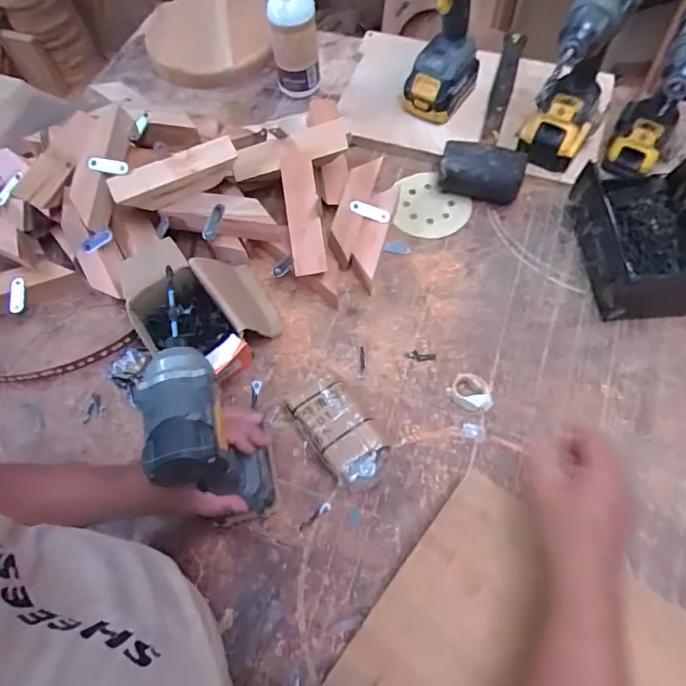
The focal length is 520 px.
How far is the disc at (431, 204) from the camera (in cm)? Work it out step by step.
Endpoints: (394, 209), (472, 209)
True span ≈ 11.4 cm
Span in pixels = 472 - 394 = 78 px
Depth = focal length · true span / span in pixels = 520 · 11.4 / 78 = 76.0 cm
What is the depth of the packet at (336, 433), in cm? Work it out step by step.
Endpoints: (308, 389), (375, 478)
True span ≈ 12.8 cm
Span in pixels = √((375 - 308)² + (478 - 389)²) = 111 px
Depth = focal length · true span / span in pixels = 520 · 12.8 / 111 = 60.0 cm
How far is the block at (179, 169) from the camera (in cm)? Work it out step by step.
Endpoints: (113, 200), (237, 154)
True span ≈ 17.1 cm
Span in pixels = √((237 - 113)² + (200 - 154)²) = 132 px
Depth = focal length · true span / span in pixels = 520 · 17.1 / 132 = 67.4 cm
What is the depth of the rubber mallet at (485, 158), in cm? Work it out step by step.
Endpoints: (515, 33), (474, 199)
True span ≈ 26.3 cm
Span in pixels = √((515 - 474)² + (199 - 33)²) = 171 px
Depth = focal length · true span / span in pixels = 520 · 26.3 / 171 = 80.0 cm
